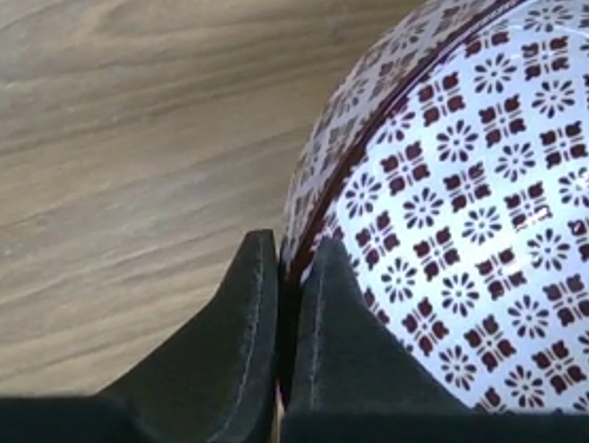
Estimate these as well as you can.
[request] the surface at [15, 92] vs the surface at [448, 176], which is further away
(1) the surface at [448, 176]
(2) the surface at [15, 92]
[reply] 2
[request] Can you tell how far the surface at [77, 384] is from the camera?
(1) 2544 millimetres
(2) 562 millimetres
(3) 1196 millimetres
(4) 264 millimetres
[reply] 4
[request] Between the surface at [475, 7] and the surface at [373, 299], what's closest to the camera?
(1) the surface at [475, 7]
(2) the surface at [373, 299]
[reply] 1
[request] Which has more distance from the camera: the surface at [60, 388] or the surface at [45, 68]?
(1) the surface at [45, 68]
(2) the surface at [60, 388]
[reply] 2
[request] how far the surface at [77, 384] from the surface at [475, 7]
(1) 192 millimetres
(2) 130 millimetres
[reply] 1
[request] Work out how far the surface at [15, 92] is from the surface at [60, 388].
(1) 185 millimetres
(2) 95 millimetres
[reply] 2
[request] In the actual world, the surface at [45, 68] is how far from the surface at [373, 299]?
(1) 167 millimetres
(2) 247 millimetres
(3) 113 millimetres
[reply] 3
